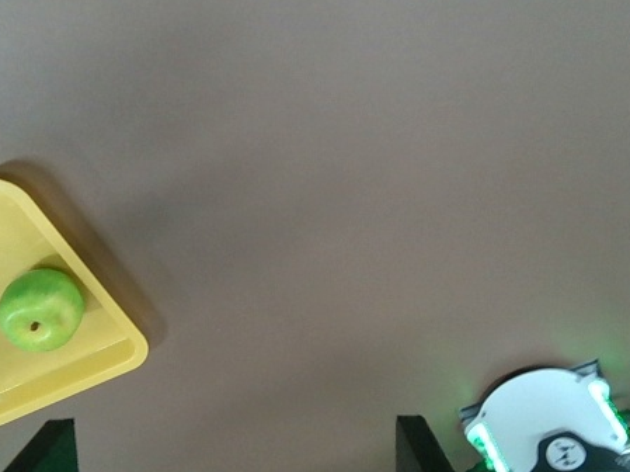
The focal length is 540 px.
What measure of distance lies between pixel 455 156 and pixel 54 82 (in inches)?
15.00

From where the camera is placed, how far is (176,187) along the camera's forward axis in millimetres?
525

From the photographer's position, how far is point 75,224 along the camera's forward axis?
0.531m

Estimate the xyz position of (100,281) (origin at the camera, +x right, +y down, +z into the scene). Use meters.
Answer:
(-0.232, 0.049, 0.570)

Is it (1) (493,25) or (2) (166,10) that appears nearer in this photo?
(2) (166,10)

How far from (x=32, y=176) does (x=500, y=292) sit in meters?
0.517

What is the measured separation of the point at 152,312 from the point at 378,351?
0.895 feet

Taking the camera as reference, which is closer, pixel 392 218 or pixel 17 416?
pixel 392 218

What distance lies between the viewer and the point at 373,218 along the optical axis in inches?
22.43

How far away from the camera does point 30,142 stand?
1.584 feet

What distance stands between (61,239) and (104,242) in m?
0.050

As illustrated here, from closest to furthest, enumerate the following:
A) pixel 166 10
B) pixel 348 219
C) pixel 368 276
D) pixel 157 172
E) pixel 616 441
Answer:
pixel 166 10
pixel 157 172
pixel 348 219
pixel 368 276
pixel 616 441

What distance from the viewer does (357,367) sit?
67.8cm

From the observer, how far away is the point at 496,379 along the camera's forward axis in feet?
2.353

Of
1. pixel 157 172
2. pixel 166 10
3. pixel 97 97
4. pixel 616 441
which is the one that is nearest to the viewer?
pixel 166 10

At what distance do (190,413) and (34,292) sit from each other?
27.7cm

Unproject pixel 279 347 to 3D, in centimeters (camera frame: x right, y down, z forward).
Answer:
(-4.3, 13.3, 64.7)

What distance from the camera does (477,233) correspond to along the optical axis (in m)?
0.595

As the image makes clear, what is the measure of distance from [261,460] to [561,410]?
39.0 centimetres

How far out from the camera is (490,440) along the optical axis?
70.1cm

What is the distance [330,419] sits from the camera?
2.369ft

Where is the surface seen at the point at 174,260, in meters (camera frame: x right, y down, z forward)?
(-0.149, 0.026, 0.567)
